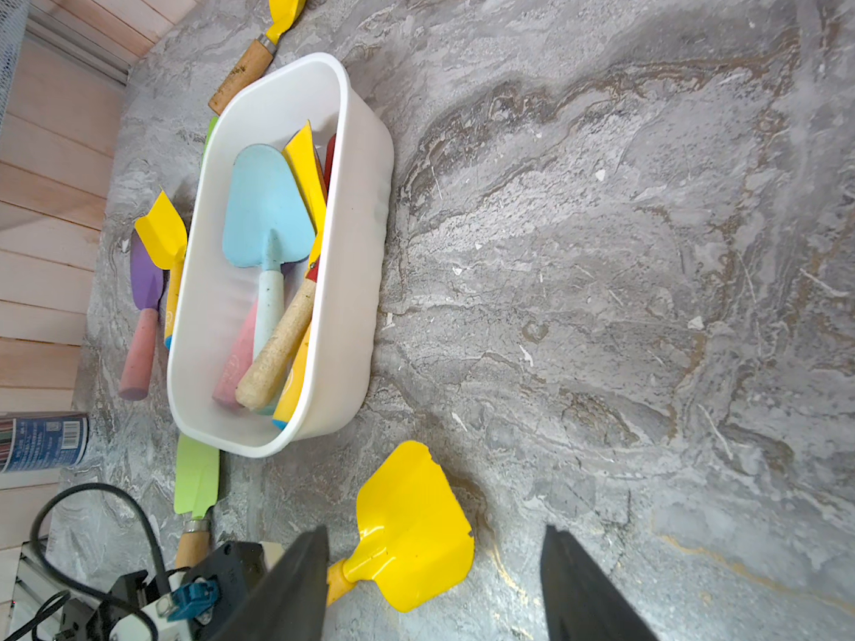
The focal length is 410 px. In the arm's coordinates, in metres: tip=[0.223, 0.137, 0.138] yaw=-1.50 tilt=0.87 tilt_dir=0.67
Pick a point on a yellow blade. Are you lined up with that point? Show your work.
Yellow blade: pixel (415, 530)
Going straight down, the gripper lands at: (588, 483)
Gap right in the picture ≈ -0.098 m
Gap up in the picture ≈ -0.031 m
Picture right, in the arm's axes = (cos(yaw), sin(yaw)) = (cos(-1.50), sin(-1.50)) = (0.071, -0.997)
Picture up, in the arm's axes = (-sin(yaw), cos(yaw)) = (0.997, 0.071)
Move = gap right × picture right + gap up × picture up = -0.098 × (0.071, -0.997) + (-0.031) × (0.997, 0.071) = (-0.038, 0.096) m
New position = tip + move = (0.223, 0.137) + (-0.038, 0.096) = (0.185, 0.233) m
Distance to move = √((-0.038)² + 0.096²) = 0.103 m
Lined up (within 0.02 m)? 0.103 ≥ 0.02, so no
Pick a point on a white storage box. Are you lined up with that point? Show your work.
White storage box: pixel (357, 264)
Going straight down, the gripper lands at: (588, 483)
Gap right in the picture ≈ -0.122 m
Gap up in the picture ≈ 0.117 m
Picture right, in the arm's axes = (cos(yaw), sin(yaw)) = (cos(-1.50), sin(-1.50)) = (0.071, -0.997)
Picture up, in the arm's axes = (-sin(yaw), cos(yaw)) = (0.997, 0.071)
Move = gap right × picture right + gap up × picture up = -0.122 × (0.071, -0.997) + 0.117 × (0.997, 0.071) = (0.108, 0.130) m
New position = tip + move = (0.223, 0.137) + (0.108, 0.130) = (0.331, 0.267) m
Distance to move = √(0.108² + 0.130²) = 0.169 m
Lined up (within 0.02 m)? 0.169 ≥ 0.02, so no
